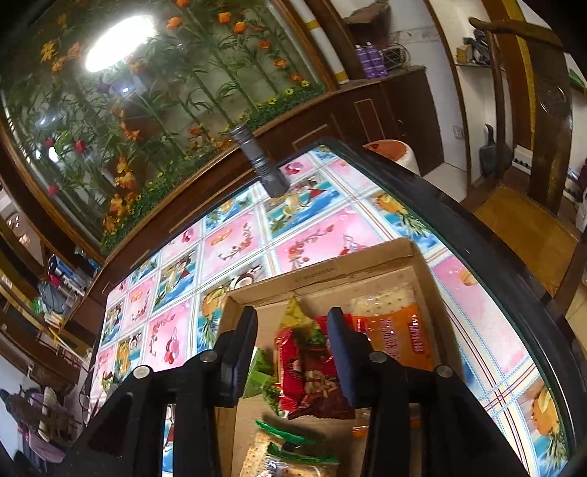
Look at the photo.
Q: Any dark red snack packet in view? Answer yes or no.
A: Yes
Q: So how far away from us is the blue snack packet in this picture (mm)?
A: Can't see any blue snack packet
